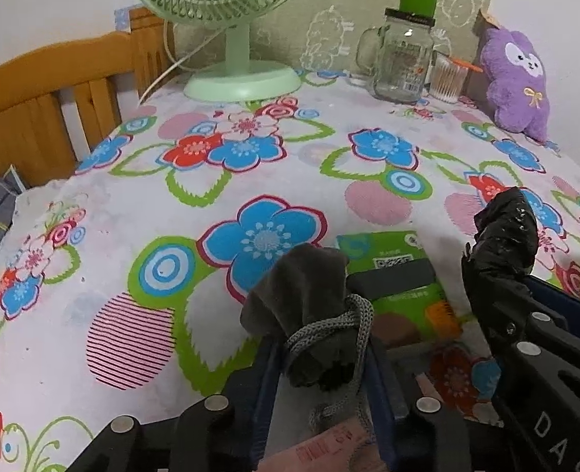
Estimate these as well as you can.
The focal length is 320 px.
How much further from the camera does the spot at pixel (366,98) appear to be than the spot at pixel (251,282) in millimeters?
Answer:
231
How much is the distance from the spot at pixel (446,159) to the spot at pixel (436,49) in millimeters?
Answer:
329
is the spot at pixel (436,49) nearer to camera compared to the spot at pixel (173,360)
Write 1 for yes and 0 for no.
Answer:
0
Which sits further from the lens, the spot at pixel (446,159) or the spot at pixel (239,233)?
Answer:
spot at pixel (446,159)
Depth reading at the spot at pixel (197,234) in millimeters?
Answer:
208
